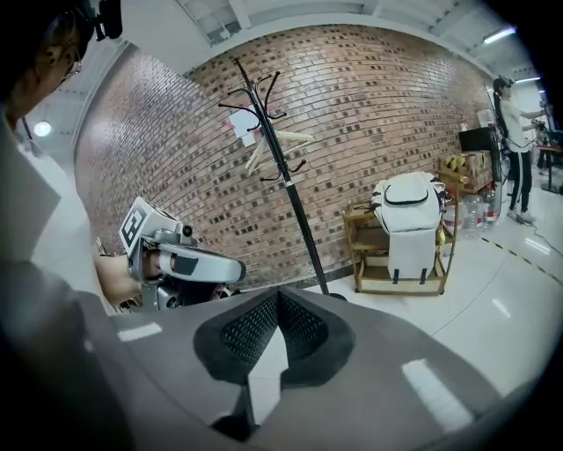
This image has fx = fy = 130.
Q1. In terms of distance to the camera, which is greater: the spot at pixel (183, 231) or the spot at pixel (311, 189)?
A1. The spot at pixel (311, 189).

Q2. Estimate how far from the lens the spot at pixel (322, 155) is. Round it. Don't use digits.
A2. Eighty-two centimetres.

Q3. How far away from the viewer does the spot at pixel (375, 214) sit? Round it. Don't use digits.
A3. Fifty-seven centimetres.

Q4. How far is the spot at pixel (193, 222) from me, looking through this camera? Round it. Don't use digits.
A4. One hundred four centimetres.

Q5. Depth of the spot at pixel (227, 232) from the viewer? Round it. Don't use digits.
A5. One hundred six centimetres.

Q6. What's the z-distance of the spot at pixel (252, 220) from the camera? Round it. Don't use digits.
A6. One hundred one centimetres.

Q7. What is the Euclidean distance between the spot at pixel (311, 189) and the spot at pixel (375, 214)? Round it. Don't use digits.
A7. Forty-six centimetres.

